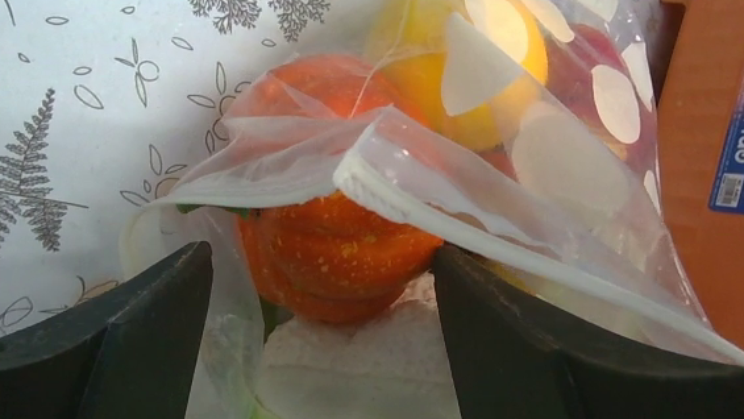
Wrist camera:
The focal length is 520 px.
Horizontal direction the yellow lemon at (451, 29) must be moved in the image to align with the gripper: left.
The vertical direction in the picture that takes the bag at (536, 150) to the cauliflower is down.
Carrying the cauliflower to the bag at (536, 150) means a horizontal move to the right in the frame.
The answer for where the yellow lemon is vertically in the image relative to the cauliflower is up.
